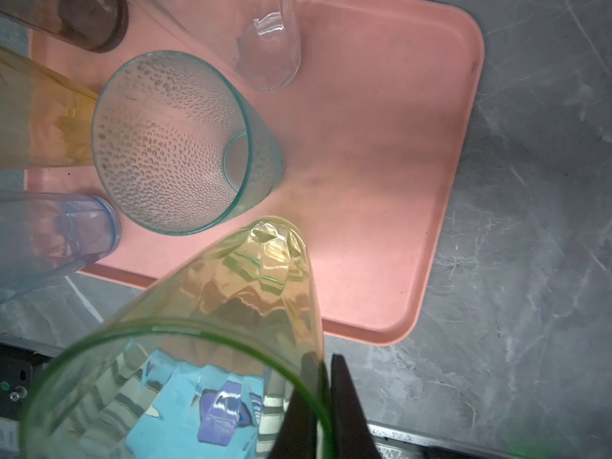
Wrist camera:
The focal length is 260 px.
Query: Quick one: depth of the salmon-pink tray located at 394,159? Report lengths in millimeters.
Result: Somewhere near 218 millimeters.
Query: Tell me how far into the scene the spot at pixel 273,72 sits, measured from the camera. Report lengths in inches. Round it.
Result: The spot at pixel 273,72 sits about 9 inches away.
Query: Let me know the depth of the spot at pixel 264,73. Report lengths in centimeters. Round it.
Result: I'd say 22 centimeters.
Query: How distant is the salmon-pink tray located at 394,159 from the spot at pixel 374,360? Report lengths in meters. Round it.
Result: Estimated: 0.18 meters.
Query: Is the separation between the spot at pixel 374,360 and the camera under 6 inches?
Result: no
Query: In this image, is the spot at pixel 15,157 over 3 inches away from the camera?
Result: yes
